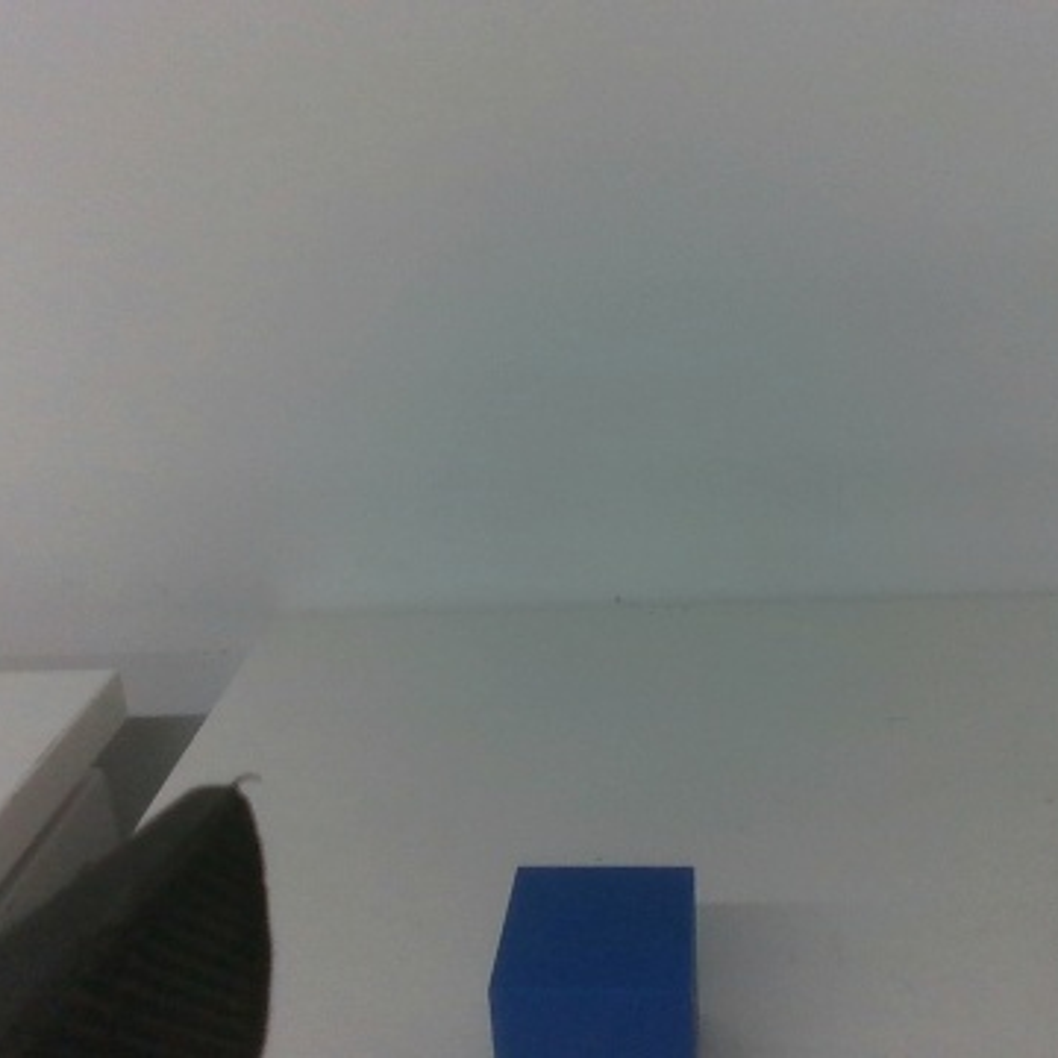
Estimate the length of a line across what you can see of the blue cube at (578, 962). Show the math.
True size ≈ 5.2 cm
Opposite edges: (495, 962), (695, 962)
Apparent size = 695 − 495 = 200 px
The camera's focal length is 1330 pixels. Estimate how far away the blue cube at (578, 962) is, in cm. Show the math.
Distance from the camera = focal length × true size ÷ apparent size = 1330 × 5.2 ÷ 200 = 34.6 cm
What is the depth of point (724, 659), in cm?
60.2
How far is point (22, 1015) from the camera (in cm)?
8.0
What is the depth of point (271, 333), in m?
0.62
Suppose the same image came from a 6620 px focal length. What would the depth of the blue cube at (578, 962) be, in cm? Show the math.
Distance from the camera = focal length × true size ÷ apparent size = 6620 × 5.2 ÷ 200 = 172.1 cm
